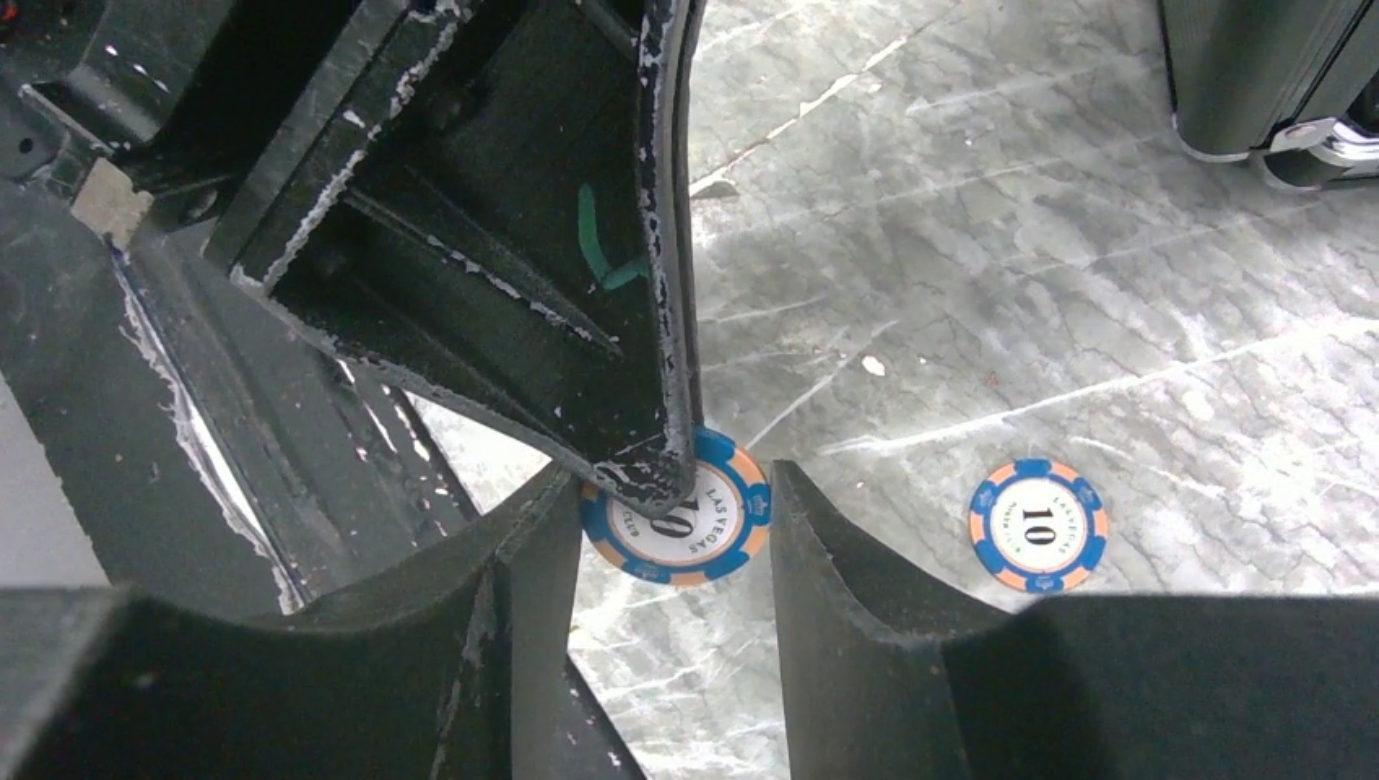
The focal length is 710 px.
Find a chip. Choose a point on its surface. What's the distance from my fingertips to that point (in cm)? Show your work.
Where the fingertips would meet: at (674, 475), depth ≈ 14.9 cm
Chip: at (687, 548), depth ≈ 14.8 cm
Forward = object depth − fingertip depth = 14.8 − 14.9 = -0.1 cm
Right of the fingertips ≈ 0.3 cm
Down from the fingertips ≈ 1.5 cm
Distance = √(forward² + right² + down²) = √((-0.1)² + 0.3² + 1.5²) = 1.5 cm
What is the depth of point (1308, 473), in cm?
20.9
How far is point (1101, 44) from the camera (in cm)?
23.4
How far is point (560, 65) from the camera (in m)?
0.100
